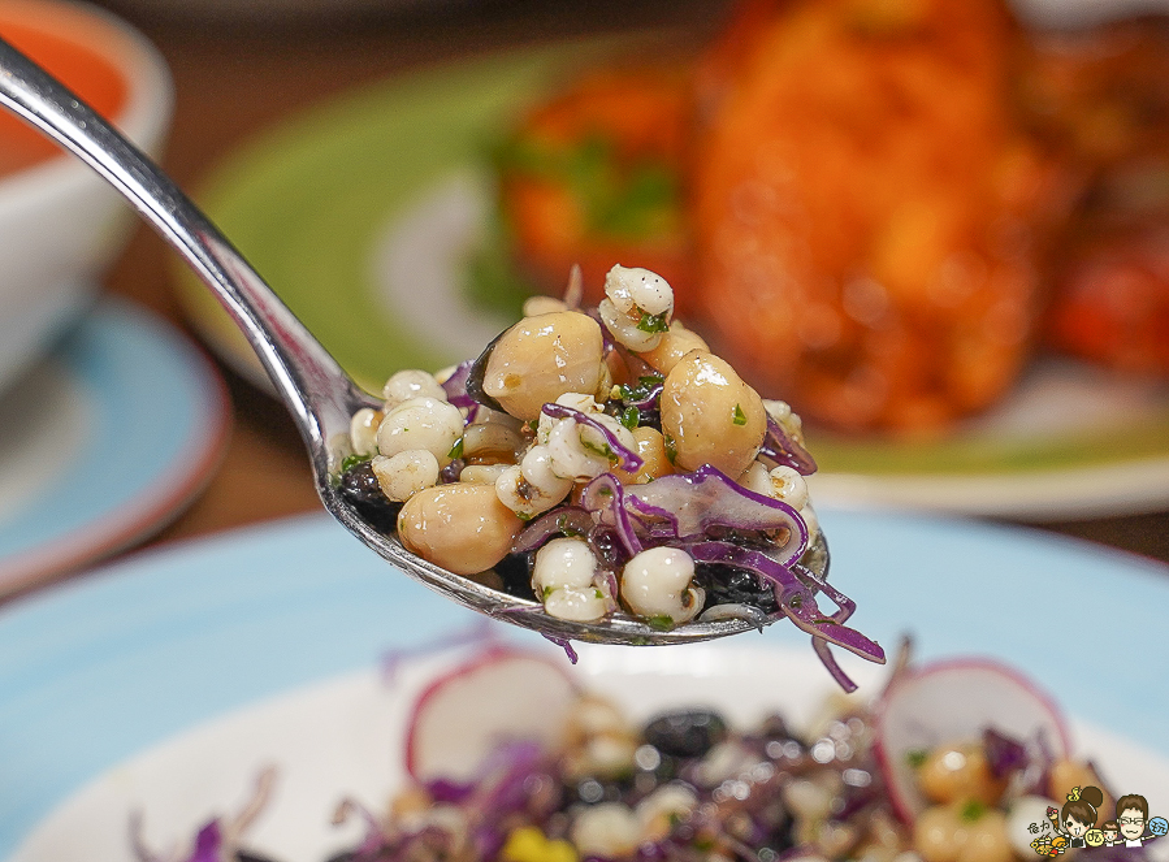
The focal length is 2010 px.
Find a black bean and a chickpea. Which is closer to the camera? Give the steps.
Black bean: at (685, 732), depth ≈ 28.0 cm
Chickpea: at (711, 415), depth ≈ 21.6 cm
Compare the depths: 21.6 < 28.0
Closer to the camera: chickpea
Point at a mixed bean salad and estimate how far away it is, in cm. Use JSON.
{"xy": [601, 472], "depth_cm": 21.7}
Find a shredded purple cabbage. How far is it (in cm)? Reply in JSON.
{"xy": [717, 509], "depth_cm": 22.1}
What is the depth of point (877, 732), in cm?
26.9
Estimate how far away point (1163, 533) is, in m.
0.355
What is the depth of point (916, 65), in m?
0.412
